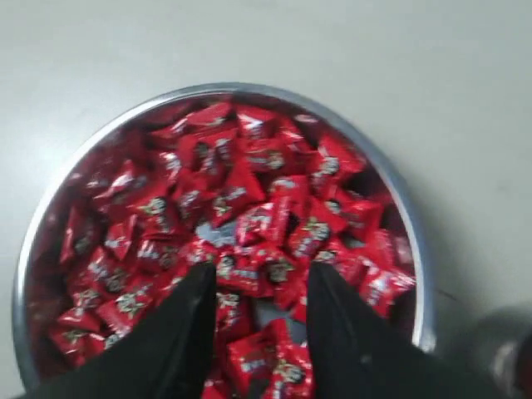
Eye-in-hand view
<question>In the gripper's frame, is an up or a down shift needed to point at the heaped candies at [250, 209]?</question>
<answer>down</answer>
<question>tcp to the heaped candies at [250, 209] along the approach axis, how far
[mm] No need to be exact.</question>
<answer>around 132 millimetres</answer>
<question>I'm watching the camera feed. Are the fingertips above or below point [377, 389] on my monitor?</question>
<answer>above</answer>
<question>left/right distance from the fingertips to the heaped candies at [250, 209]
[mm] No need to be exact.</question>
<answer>left: 7 millimetres</answer>
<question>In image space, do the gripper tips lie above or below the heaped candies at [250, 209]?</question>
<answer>below</answer>
